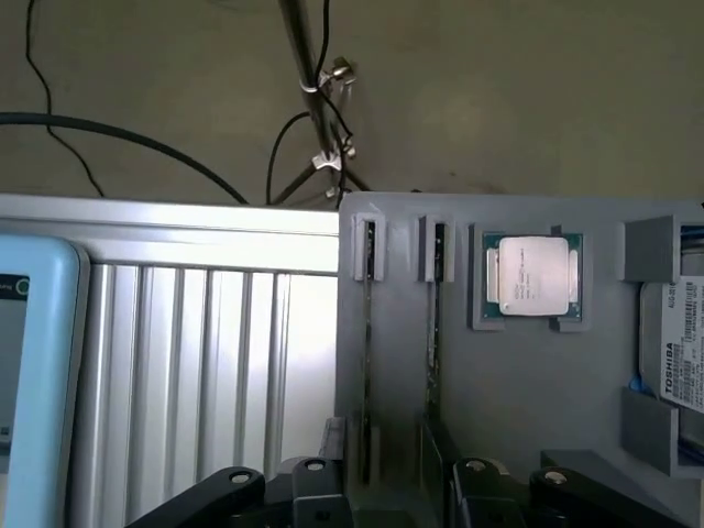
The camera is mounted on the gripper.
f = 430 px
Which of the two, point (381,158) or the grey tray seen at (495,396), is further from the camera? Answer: point (381,158)
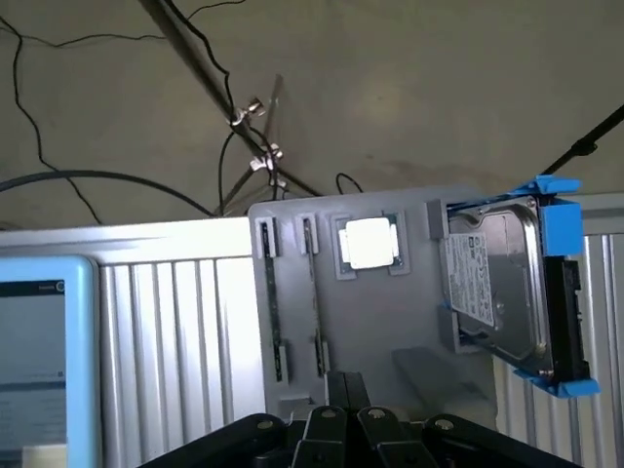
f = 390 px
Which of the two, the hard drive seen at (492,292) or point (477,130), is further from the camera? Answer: point (477,130)
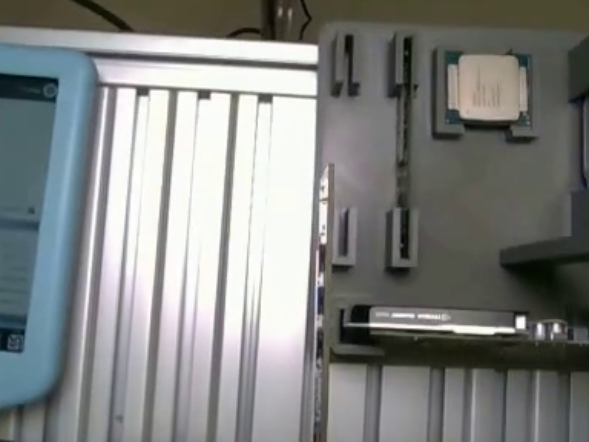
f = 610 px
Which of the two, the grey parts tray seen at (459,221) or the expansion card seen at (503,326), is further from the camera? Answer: grey parts tray
